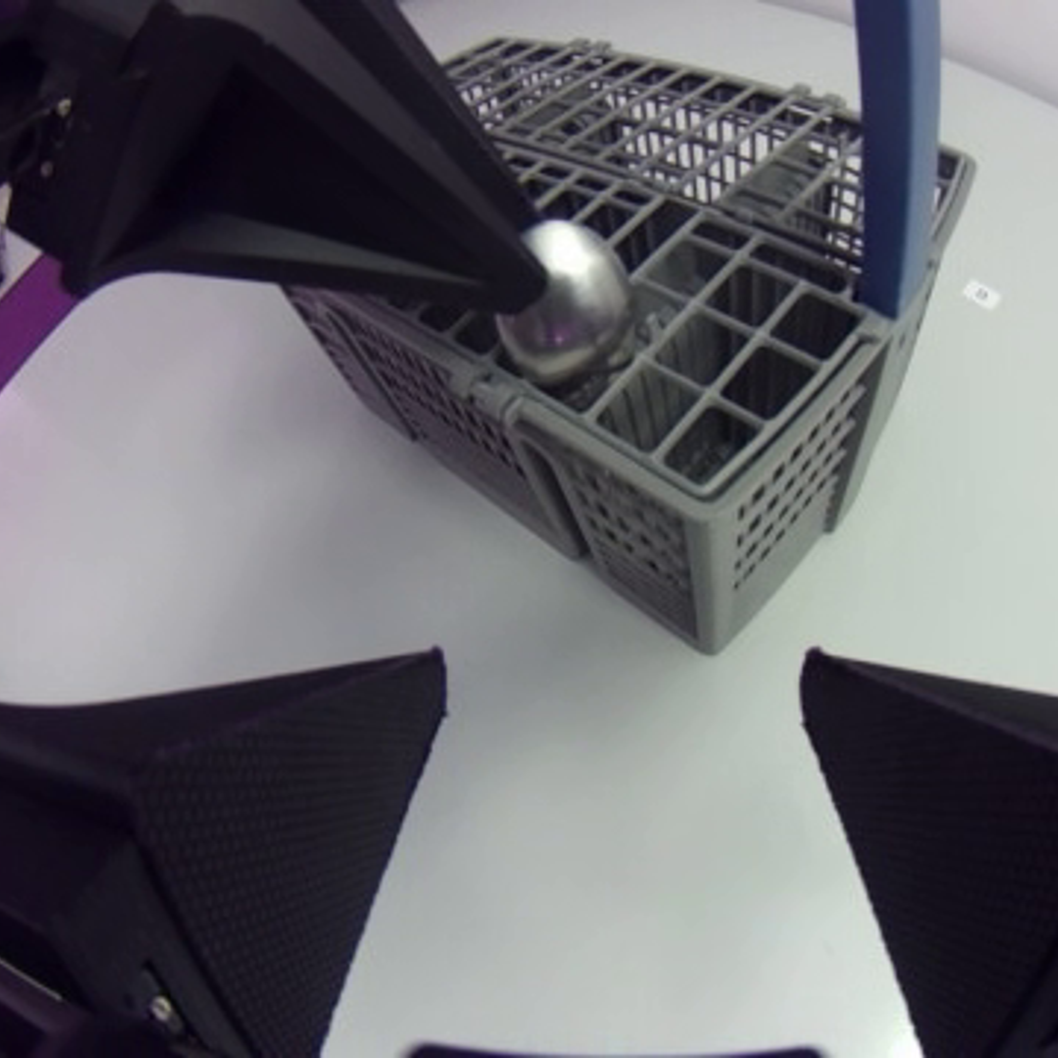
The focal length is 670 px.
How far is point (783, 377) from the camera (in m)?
0.14
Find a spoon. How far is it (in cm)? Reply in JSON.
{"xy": [562, 301], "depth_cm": 12.7}
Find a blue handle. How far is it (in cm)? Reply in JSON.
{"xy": [897, 163], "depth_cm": 10.8}
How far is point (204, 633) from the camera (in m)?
0.26
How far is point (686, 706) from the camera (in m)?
0.22
